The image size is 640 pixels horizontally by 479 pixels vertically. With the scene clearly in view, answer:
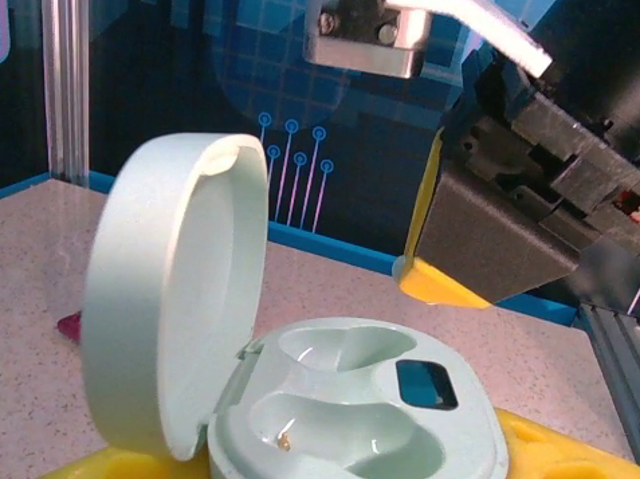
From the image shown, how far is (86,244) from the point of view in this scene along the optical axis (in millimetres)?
573

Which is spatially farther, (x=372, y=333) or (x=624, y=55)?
(x=624, y=55)

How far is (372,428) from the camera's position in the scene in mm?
70

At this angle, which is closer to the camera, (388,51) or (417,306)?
(388,51)

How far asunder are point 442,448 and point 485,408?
0.013m

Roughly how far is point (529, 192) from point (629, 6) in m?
0.060

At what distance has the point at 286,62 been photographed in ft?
2.113

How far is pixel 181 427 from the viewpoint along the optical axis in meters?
0.063

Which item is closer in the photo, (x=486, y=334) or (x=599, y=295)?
(x=486, y=334)

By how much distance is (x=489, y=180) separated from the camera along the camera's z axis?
174 mm

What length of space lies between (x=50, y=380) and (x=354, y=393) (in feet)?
1.267

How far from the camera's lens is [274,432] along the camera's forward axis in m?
0.069

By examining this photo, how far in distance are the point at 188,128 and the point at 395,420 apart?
690mm

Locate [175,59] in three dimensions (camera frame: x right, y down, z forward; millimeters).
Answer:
(-184, -229, 679)

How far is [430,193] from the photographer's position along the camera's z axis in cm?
20.2

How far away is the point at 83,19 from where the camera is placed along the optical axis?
0.681 metres

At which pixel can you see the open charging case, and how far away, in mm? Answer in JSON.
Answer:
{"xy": [357, 432], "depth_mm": 70}

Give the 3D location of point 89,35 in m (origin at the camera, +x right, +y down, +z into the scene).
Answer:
(-0.299, -0.264, 0.696)
